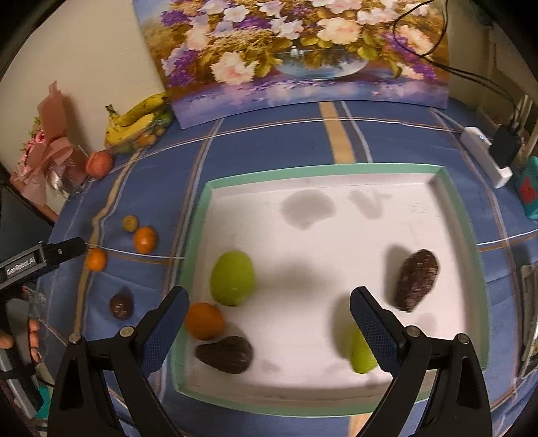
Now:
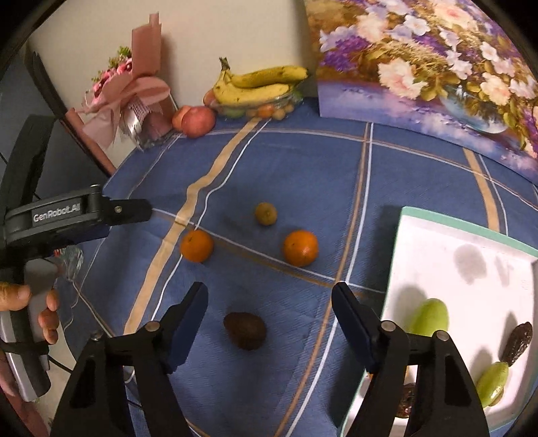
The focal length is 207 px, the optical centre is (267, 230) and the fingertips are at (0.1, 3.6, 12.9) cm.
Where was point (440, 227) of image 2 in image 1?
[257, 185]
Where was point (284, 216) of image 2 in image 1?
[143, 221]
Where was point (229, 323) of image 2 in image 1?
[111, 307]
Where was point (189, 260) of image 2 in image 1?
[93, 271]
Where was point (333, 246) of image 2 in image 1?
[172, 231]
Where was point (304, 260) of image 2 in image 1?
[146, 248]
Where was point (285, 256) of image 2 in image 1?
[136, 249]
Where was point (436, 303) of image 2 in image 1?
[227, 255]
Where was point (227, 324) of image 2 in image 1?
[110, 308]
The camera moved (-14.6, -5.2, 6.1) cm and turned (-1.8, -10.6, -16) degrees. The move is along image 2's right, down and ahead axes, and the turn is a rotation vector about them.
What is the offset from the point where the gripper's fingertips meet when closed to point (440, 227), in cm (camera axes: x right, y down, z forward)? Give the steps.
In image 1: (257, 185)
Lens distortion: too large to triangulate
Depth by eye ≈ 17.1 cm
Right of the camera ≈ 19.3 cm
Down from the camera ≈ -0.4 cm
Offset = (right, down, depth) - fingertips = (19.3, -0.4, 17.1) - (0.1, 3.6, 12.9) = (19.2, -4.0, 4.2) cm
Between the fingers? no
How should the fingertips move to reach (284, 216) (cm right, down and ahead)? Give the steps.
In image 1: (143, 221)
Lens distortion: too large to triangulate
Depth by eye ≈ 24.4 cm
Right of the camera = (x - centre x) * depth / focal length = (284 - 267) * 24.4 / 207 = 2.0 cm
Down from the camera = (y - centre y) * depth / focal length = (216 - 230) * 24.4 / 207 = -1.7 cm
Offset = (right, down, depth) - fingertips = (2.0, -1.7, 24.4) - (0.1, 3.6, 12.9) = (1.9, -5.3, 11.5) cm
Between the fingers? no
